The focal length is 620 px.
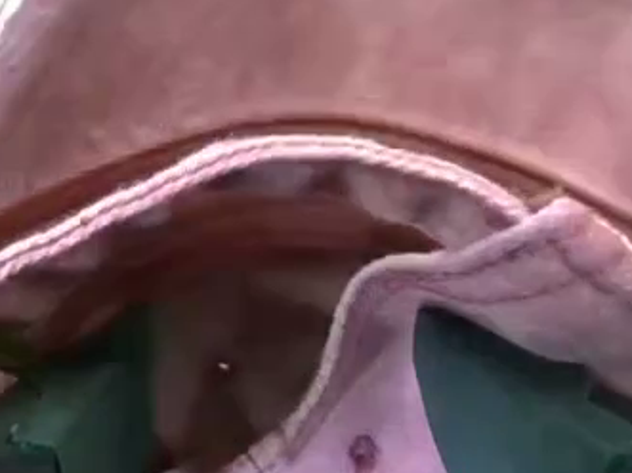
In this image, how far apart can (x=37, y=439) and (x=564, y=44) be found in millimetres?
110

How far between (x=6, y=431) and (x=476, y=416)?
0.200ft

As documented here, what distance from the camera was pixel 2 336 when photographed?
0.081 m

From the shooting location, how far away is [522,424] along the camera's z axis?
0.079 metres

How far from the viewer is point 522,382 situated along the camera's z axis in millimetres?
80

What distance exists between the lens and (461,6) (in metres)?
0.117

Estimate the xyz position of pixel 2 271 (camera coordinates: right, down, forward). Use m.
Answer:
(-0.040, 0.005, 0.076)

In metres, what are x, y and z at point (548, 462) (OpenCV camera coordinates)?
(0.026, 0.025, 0.074)

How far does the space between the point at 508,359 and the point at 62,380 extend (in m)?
0.058

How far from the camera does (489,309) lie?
0.290ft

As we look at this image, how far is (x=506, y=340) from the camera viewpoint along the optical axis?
93 millimetres

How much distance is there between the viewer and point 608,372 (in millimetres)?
89

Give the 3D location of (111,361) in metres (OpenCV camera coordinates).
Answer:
(-0.026, 0.016, 0.077)

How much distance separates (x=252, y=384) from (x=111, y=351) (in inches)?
1.63

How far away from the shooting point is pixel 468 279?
8.3 centimetres

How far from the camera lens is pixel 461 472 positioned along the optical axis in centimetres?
9.4
